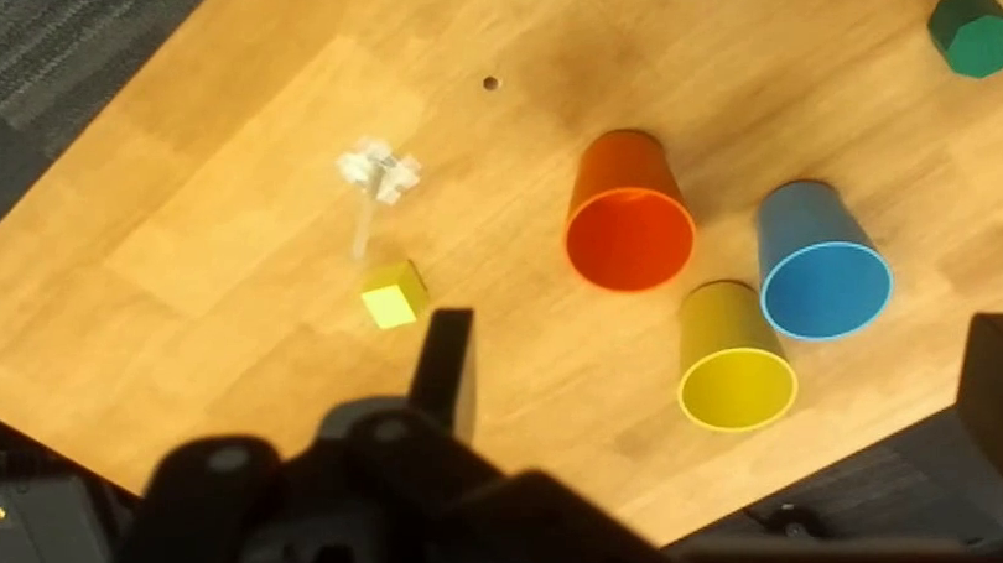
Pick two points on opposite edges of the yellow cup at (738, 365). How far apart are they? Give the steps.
Actual size ≈ 10.1 cm
Opposite edges: (738, 282), (738, 431)
Size in the image = 431 - 282 = 149 px
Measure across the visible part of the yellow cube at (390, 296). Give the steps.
Actual size ≈ 4.2 cm
Opposite edges: (366, 305), (423, 286)
Size in the image = √((423 - 366)² + (305 - 286)²) = 60 px
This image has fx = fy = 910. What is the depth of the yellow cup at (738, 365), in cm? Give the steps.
Distance = focal length × actual size / size in the image = 910 × 10.1 / 149 = 61.7 cm
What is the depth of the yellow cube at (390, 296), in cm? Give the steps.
Distance = focal length × actual size / size in the image = 910 × 4.2 / 60 = 63.7 cm
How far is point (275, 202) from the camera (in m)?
0.616
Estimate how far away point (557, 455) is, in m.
0.766
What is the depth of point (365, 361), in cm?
70.6
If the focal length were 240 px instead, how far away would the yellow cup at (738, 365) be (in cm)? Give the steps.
Distance = focal length × actual size / size in the image = 240 × 10.1 / 149 = 16.3 cm
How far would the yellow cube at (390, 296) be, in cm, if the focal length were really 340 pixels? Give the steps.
Distance = focal length × actual size / size in the image = 340 × 4.2 / 60 = 23.8 cm
